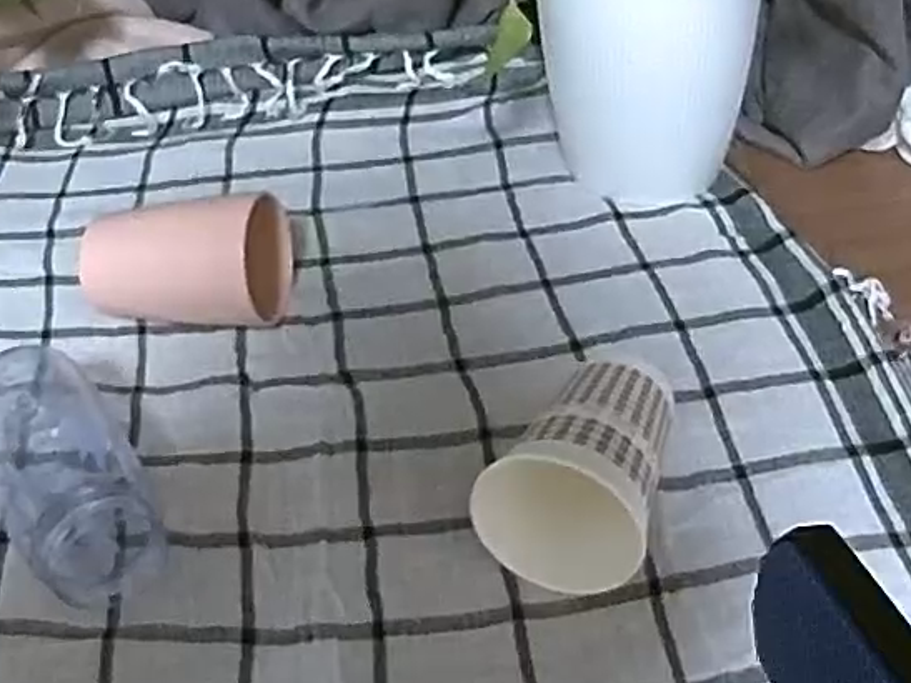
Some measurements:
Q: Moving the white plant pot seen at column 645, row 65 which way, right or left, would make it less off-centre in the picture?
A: left
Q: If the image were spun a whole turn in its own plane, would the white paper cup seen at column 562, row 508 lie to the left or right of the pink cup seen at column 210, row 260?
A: right
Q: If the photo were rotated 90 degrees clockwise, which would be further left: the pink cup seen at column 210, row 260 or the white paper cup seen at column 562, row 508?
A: the white paper cup
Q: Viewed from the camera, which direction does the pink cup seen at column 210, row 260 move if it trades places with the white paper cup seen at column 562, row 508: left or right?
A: right
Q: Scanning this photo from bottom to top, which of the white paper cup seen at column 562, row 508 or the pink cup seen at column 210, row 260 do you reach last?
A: the pink cup
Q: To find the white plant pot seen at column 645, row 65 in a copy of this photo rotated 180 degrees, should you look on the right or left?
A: left
